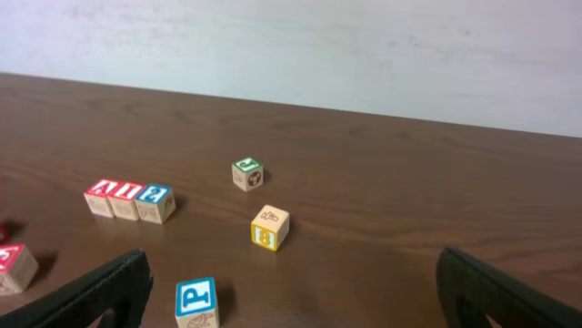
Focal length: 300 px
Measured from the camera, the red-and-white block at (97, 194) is 0.326 m away.
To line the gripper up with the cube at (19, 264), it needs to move 0.238 m to the left.
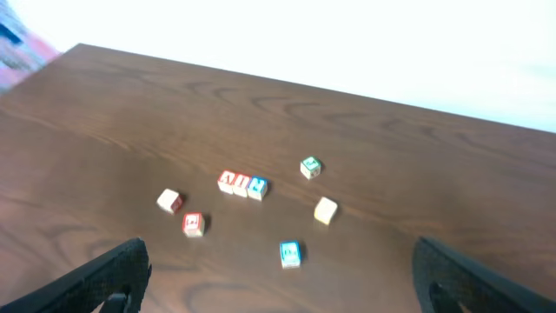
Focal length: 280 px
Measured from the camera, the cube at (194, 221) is 0.500 m away.
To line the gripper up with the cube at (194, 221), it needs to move 0.147 m to the left.
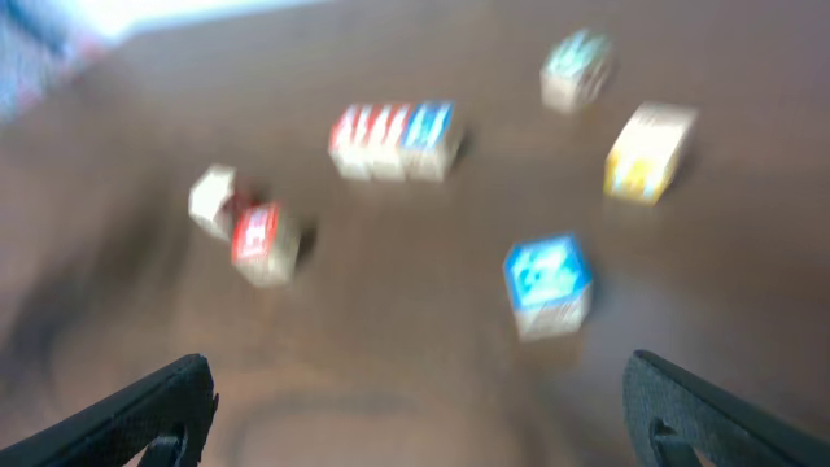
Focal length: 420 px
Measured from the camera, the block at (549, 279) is 0.192 m away.
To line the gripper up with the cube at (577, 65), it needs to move 0.114 m to the right.
